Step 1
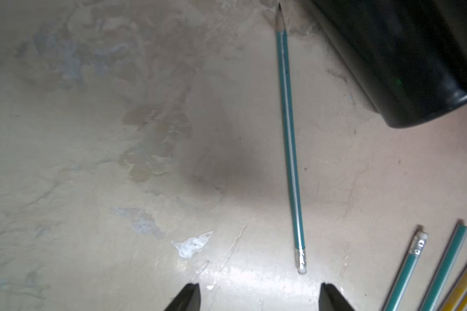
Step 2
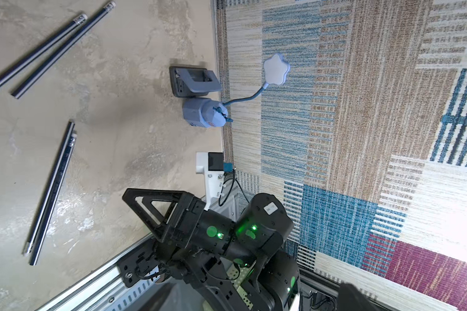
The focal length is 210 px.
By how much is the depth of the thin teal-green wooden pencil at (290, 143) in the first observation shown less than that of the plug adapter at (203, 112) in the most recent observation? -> 28.7 cm
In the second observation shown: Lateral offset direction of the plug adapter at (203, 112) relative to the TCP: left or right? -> Left
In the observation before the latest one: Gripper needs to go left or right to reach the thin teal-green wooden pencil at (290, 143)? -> Right
